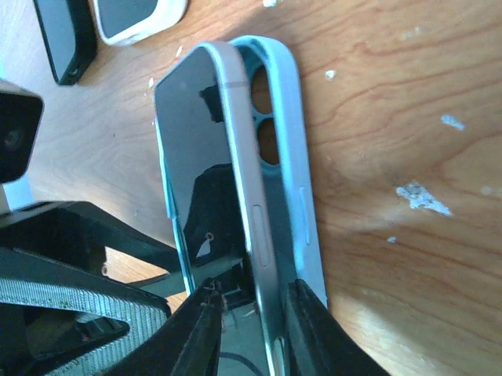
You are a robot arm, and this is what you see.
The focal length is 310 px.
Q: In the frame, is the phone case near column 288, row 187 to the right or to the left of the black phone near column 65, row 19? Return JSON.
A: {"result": "right"}
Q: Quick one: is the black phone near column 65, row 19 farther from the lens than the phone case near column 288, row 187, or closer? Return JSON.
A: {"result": "farther"}
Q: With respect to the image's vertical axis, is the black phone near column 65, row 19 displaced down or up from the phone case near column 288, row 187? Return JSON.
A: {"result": "up"}
